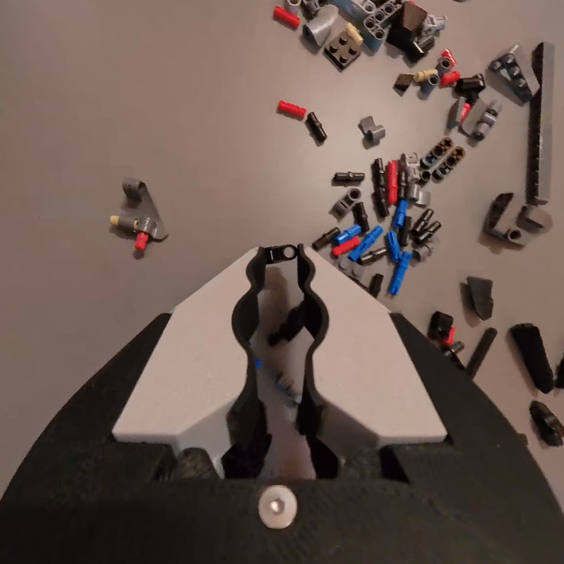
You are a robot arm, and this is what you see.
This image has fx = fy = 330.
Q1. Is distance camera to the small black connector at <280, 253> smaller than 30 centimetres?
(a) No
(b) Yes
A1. (b)

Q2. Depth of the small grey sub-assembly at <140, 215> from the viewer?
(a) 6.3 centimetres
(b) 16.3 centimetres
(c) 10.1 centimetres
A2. (b)

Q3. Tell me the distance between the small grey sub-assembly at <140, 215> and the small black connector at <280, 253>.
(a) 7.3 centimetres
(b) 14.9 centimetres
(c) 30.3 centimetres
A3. (a)

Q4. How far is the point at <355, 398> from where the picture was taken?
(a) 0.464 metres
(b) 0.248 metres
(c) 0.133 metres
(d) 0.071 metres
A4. (d)

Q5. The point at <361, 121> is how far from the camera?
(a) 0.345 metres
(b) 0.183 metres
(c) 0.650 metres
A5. (b)

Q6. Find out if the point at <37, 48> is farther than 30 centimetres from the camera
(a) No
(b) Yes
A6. (a)

